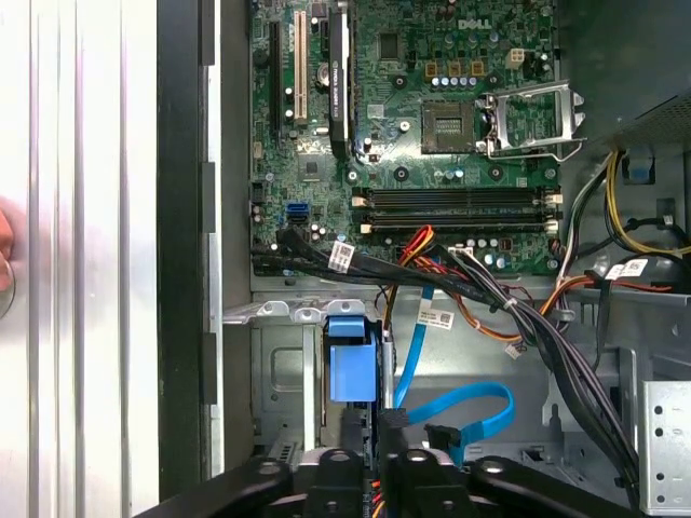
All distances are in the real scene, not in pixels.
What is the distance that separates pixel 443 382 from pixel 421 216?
139 mm

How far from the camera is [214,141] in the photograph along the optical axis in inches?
7.58

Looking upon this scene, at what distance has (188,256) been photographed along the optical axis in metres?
0.185

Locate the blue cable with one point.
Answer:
(468, 393)

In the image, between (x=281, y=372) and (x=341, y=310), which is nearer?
(x=341, y=310)

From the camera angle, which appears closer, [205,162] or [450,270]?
[205,162]

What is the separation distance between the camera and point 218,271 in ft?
0.627

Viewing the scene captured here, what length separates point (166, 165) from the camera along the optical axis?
0.186 meters

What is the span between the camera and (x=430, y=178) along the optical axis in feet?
1.120

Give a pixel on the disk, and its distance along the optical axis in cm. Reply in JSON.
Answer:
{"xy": [351, 362], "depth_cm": 20.0}

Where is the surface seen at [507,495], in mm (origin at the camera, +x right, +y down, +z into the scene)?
(40, 56, 102)

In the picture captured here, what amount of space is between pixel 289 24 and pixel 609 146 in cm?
26.5

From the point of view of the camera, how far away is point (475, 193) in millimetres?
333

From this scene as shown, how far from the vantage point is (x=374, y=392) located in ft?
0.656

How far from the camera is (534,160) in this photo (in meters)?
0.332

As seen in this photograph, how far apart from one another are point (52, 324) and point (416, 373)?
31.3 centimetres

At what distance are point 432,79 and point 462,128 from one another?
4.6 centimetres

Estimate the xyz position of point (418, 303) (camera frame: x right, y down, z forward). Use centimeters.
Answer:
(6.2, 3.3, 35.4)

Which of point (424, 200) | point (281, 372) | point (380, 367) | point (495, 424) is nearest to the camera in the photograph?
point (495, 424)
